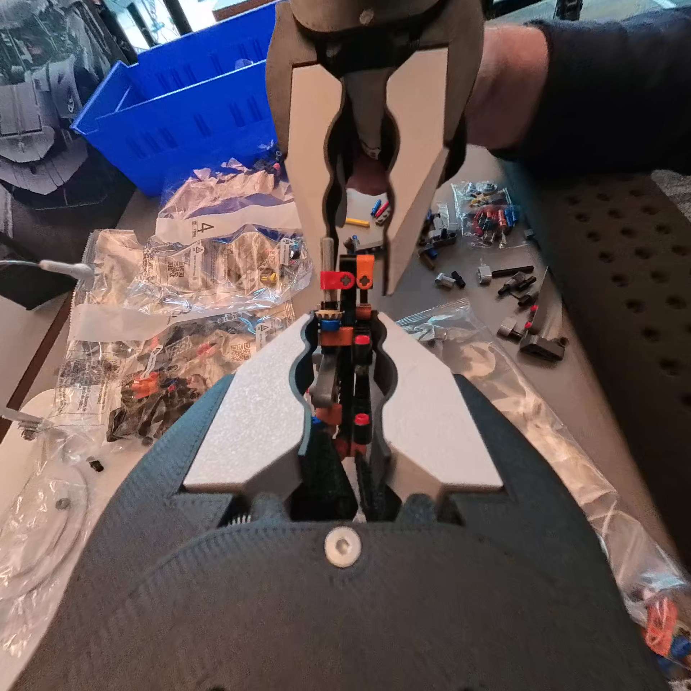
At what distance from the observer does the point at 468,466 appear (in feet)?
0.216

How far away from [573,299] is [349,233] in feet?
0.680

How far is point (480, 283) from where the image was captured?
245 millimetres

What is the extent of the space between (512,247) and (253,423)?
27.0 centimetres

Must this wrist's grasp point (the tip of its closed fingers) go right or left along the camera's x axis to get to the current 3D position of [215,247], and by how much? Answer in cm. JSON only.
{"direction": "left", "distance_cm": 13.6}

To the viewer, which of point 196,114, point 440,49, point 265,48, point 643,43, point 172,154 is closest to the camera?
point 440,49

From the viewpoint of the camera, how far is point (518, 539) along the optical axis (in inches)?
2.11

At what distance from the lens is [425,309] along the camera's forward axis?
0.246m

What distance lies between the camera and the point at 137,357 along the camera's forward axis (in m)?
0.272

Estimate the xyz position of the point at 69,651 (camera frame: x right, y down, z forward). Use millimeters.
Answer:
(-40, 44, 41)

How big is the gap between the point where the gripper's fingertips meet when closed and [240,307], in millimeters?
162

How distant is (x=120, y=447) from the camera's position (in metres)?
0.237

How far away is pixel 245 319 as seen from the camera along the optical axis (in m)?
0.274

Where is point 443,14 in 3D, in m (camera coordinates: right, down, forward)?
(0.041, -0.136, 0.119)

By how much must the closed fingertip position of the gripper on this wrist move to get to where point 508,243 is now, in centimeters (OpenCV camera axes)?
(14.5, -7.6, 10.7)

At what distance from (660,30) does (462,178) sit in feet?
0.487

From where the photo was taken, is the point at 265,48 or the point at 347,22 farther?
the point at 265,48

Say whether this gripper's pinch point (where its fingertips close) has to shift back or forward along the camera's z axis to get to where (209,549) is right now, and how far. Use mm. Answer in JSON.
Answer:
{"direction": "back", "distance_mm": 103}

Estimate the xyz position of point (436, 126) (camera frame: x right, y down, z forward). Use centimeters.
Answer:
(3.8, -9.1, 12.0)

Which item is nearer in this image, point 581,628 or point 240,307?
point 581,628

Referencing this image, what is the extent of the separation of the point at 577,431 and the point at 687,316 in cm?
9.8

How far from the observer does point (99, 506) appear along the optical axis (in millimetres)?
217

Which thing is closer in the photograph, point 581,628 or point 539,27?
point 581,628

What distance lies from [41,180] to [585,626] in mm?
532

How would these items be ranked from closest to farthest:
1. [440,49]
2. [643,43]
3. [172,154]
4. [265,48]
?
[440,49] → [643,43] → [172,154] → [265,48]

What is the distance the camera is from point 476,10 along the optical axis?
0.383 ft

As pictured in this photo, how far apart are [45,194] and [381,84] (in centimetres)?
41.2
